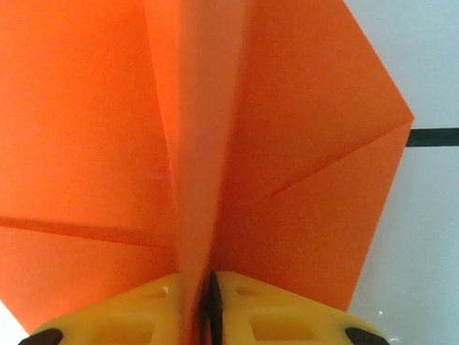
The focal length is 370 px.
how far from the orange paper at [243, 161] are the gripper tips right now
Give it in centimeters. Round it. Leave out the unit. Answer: 3
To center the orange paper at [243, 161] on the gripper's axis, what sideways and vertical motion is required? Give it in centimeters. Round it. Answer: right by 1 and up by 3
